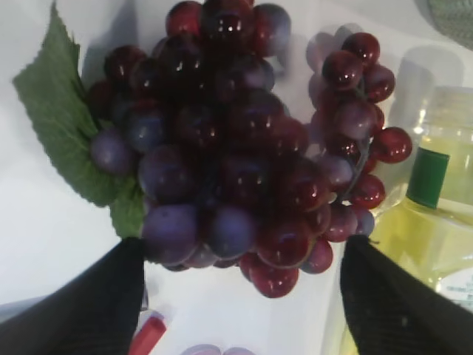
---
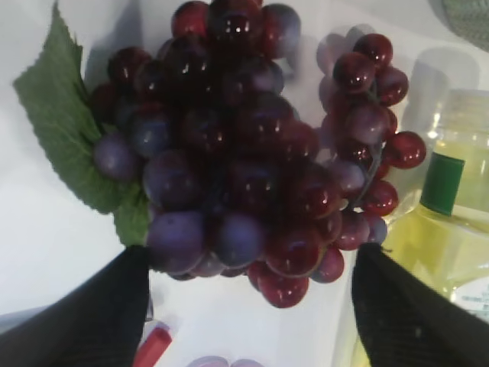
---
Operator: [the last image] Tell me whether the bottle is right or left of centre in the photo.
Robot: right
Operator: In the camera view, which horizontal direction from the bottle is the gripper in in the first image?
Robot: left
